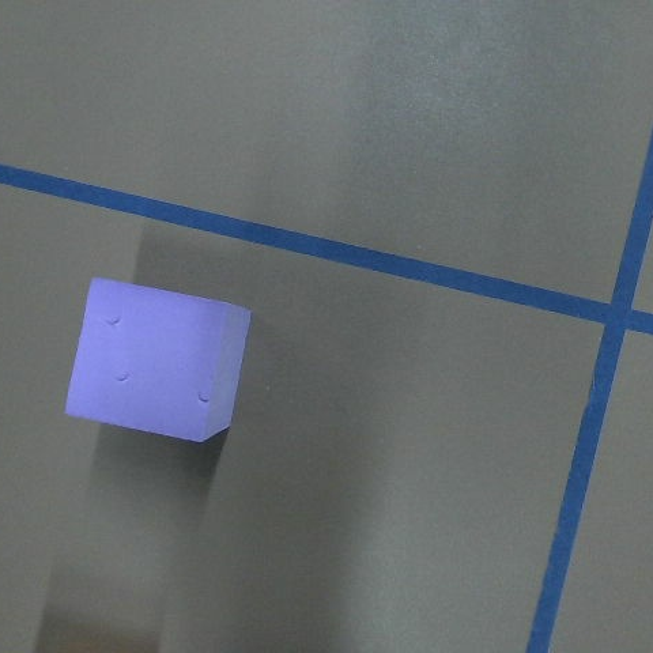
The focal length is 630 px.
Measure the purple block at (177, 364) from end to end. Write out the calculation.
Physical size ≈ 7.5 cm
Edges: (79, 345), (237, 377)
Size in the image = √((237 − 79)² + (377 − 345)²) = 161 px
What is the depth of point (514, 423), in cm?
31.2
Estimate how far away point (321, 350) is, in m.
0.32
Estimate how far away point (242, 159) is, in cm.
32.7
